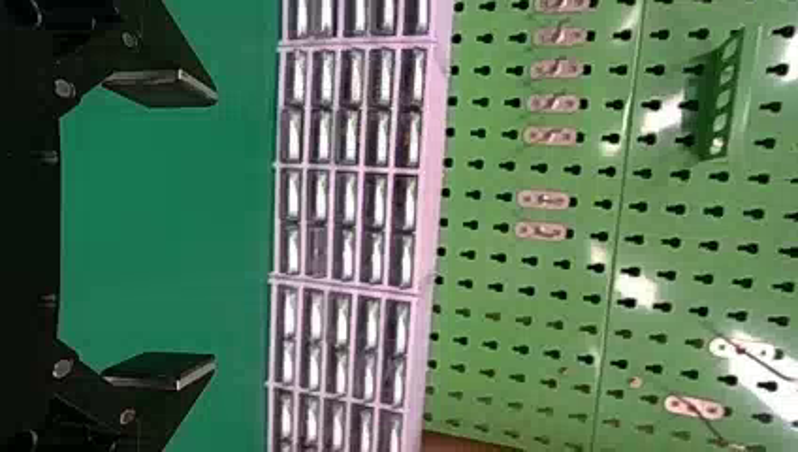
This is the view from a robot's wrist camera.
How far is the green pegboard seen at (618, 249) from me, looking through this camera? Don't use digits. Sixty-two centimetres
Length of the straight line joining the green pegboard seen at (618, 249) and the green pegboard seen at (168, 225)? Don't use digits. Sixty-one centimetres
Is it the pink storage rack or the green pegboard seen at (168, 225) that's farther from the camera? The pink storage rack
